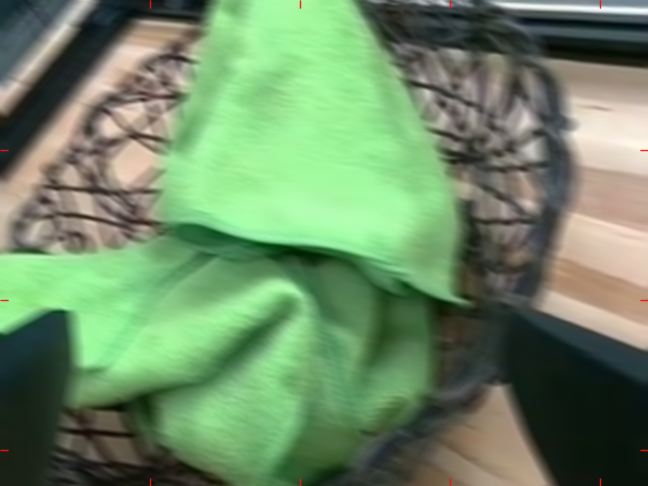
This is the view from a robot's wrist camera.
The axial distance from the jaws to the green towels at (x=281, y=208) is 174 mm.
